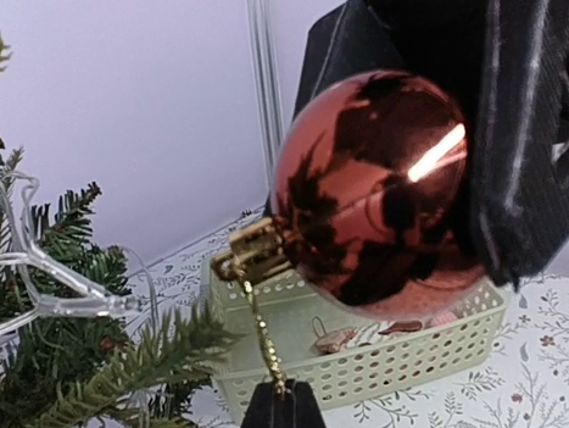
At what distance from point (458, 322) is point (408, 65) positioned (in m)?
0.303

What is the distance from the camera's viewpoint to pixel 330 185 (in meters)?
0.066

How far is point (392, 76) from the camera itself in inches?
2.65

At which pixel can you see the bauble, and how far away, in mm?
(374, 187), 62 mm

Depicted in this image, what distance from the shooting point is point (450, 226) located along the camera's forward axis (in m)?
0.059

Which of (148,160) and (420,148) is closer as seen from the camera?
(420,148)

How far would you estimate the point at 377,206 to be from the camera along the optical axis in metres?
0.062

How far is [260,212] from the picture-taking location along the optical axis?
2.678ft

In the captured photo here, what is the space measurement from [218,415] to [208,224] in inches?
17.43

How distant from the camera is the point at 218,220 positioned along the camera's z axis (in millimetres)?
792

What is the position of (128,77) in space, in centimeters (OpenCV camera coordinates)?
(-24.1, -20.8, 58.6)

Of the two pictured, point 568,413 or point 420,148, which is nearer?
point 420,148

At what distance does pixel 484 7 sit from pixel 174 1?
0.647m

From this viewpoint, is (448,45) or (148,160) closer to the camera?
(448,45)

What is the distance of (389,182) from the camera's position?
61 mm

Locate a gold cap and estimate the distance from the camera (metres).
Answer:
(256, 248), 0.074 metres

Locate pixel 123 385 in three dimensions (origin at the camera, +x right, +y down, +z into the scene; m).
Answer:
(-0.039, 0.042, 0.091)

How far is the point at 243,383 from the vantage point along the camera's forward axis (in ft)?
1.081

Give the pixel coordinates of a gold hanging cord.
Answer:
[261, 328]

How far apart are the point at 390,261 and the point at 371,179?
0.013 meters
